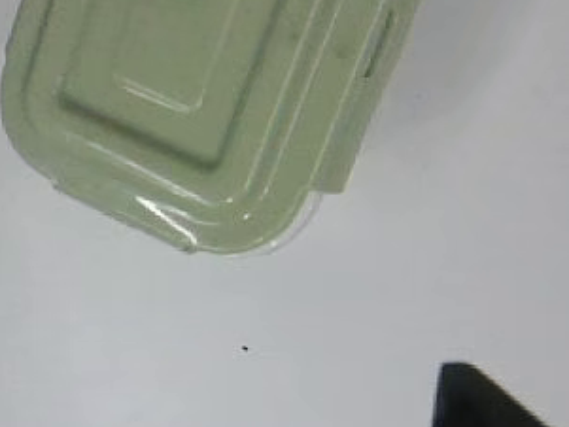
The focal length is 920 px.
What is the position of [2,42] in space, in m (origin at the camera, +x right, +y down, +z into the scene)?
(-0.102, -0.062, 0.331)

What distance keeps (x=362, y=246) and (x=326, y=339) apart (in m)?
0.033

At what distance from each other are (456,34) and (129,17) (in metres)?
0.099

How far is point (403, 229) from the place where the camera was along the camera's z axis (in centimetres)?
29.6

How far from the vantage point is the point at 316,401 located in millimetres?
310

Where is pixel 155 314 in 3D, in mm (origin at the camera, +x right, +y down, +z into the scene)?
(-45, 36, 324)

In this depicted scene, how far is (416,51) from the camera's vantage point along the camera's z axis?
0.289m

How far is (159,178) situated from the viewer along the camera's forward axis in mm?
253

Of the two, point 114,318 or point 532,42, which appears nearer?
point 532,42

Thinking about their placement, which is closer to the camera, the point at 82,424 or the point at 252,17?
the point at 252,17

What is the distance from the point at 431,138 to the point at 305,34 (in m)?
0.070

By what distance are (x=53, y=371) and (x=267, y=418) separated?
8.4cm

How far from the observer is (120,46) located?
253 millimetres

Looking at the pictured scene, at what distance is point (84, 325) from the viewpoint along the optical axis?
1.093ft

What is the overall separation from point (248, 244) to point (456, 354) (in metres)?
0.085

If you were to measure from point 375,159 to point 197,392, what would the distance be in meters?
0.103

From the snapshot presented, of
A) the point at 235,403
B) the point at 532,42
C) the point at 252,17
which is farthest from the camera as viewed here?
the point at 235,403

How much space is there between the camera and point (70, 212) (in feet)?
1.083

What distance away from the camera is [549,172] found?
0.282 metres

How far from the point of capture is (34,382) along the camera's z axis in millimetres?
342

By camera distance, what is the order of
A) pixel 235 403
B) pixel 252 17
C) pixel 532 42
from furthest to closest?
pixel 235 403
pixel 532 42
pixel 252 17

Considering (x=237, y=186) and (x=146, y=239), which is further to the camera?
(x=146, y=239)

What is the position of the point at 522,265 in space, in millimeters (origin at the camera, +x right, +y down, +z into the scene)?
(71, 16, 286)
